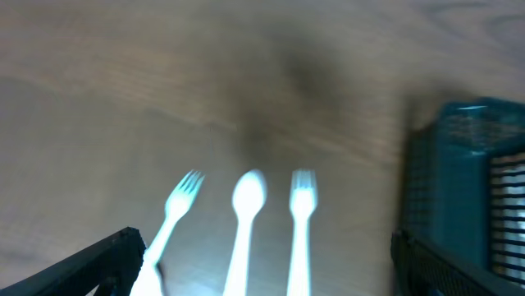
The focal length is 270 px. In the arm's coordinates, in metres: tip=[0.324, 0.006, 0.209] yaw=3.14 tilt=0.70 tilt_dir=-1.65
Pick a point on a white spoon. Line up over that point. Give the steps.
White spoon: at (248, 200)
Going straight down, the gripper lands at: (250, 223)
Offset right in the picture: about -0.003 m
Offset up in the picture: about 0.026 m
Picture right, in the arm's axes = (cos(yaw), sin(yaw)) = (cos(3.14), sin(3.14)) = (-1.000, 0.002)
Picture up, in the arm's axes = (-sin(yaw), cos(yaw)) = (-0.002, -1.000)
Move = offset right * picture right + offset up * picture up = -0.003 * (-1.000, 0.002) + 0.026 * (-0.002, -1.000) = (0.003, -0.026) m
Target = tip + move = (0.324, 0.006) + (0.003, -0.026) = (0.327, -0.020) m
Distance to move = sqrt(0.003^2 + (-0.026)^2) = 0.026 m
Lined up before moving (within 0.02 m)? 0.026 >= 0.02, so no
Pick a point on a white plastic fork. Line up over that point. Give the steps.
White plastic fork: at (148, 284)
Going straight down, the gripper lands at: (250, 223)
Offset right in the picture: about -0.108 m
Offset up in the picture: about -0.063 m
Picture right, in the arm's axes = (cos(yaw), sin(yaw)) = (cos(3.14), sin(3.14)) = (-1.000, 0.002)
Picture up, in the arm's axes = (-sin(yaw), cos(yaw)) = (-0.002, -1.000)
Move = offset right * picture right + offset up * picture up = -0.108 * (-1.000, 0.002) + (-0.063) * (-0.002, -1.000) = (0.108, 0.063) m
Target = tip + move = (0.324, 0.006) + (0.108, 0.063) = (0.432, 0.069) m
Distance to move = sqrt(0.108^2 + 0.063^2) = 0.125 m
Lined up before moving (within 0.02 m)? 0.125 >= 0.02, so no
